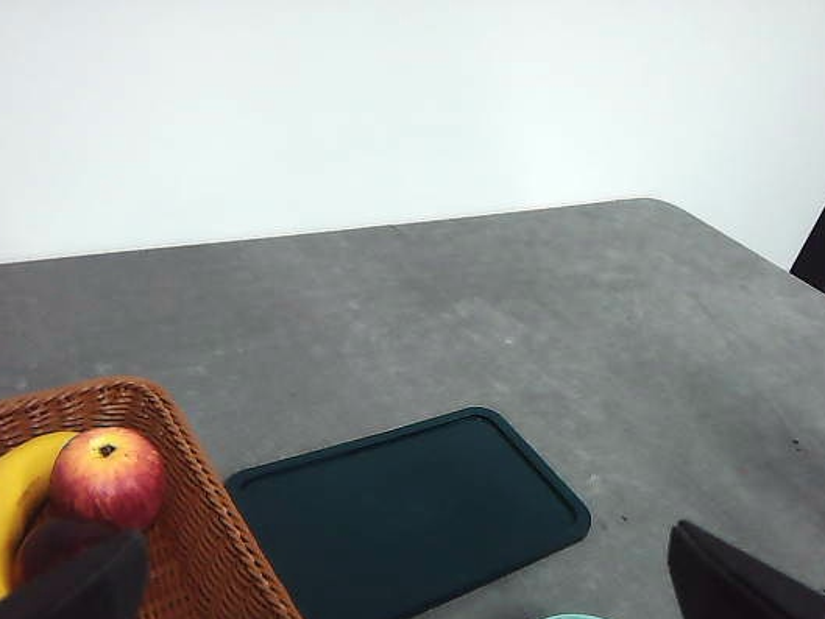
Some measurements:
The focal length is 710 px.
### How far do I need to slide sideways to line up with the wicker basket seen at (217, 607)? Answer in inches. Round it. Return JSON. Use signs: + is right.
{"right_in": -5}

